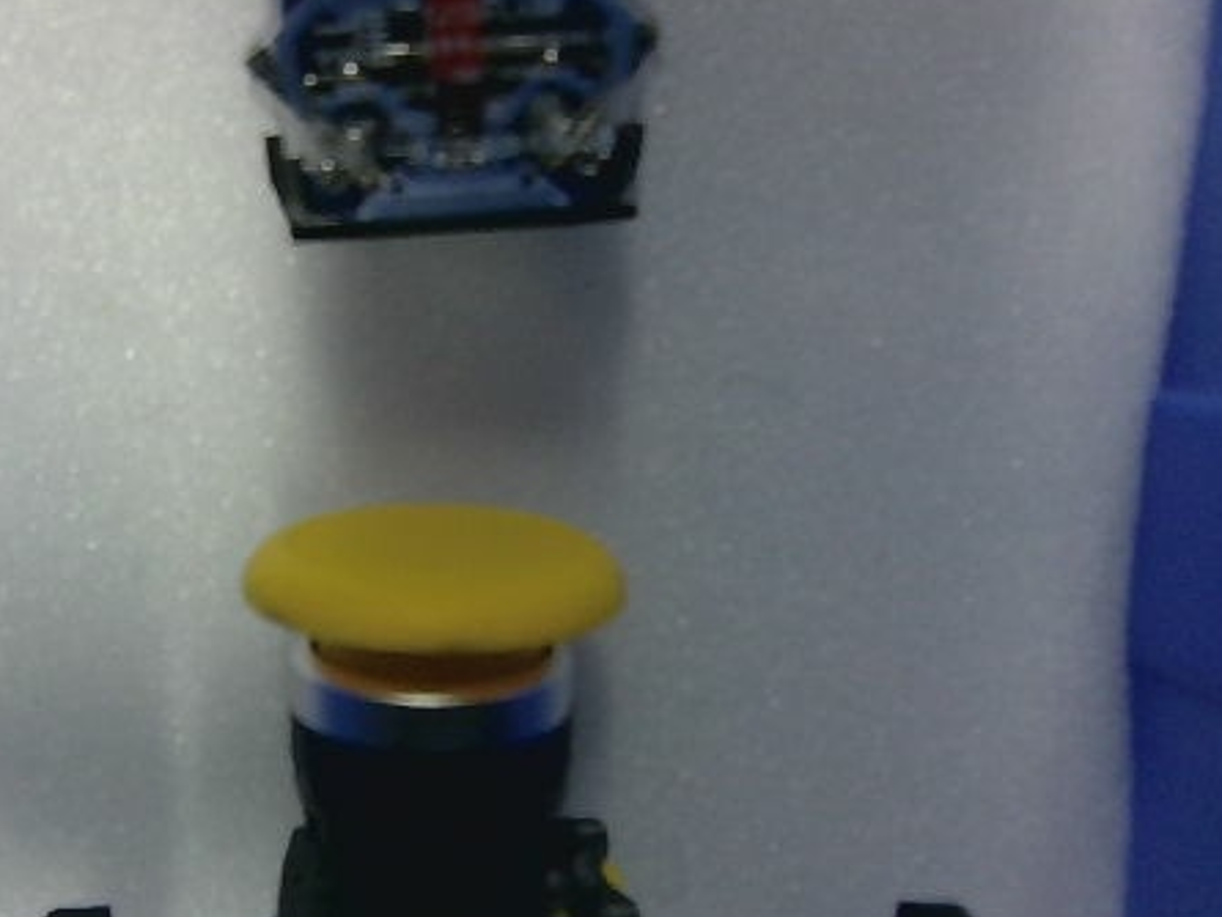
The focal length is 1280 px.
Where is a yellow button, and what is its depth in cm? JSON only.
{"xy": [413, 577], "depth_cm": 13.4}
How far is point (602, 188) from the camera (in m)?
0.116
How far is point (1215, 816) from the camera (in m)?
0.144
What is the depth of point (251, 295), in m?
0.149
